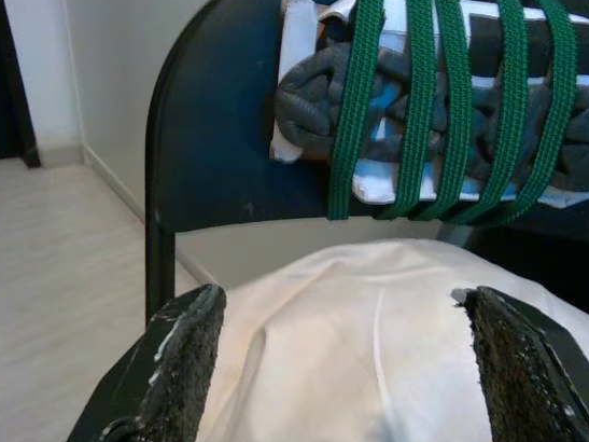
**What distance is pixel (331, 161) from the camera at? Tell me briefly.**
The distance from the camera to pixel (331, 161) is 26.9 centimeters.

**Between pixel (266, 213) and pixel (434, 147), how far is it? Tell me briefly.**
Straight-line distance, pixel (434, 147) to pixel (266, 213): 11.7 centimeters.

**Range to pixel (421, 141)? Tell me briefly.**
Pixel (421, 141) sits 26.5 centimeters from the camera.

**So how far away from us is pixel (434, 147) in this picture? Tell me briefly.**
The camera depth at pixel (434, 147) is 26.8 centimeters.

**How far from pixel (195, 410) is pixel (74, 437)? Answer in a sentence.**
Measured point to point, pixel (74, 437) and pixel (195, 410) are 3.0 centimeters apart.

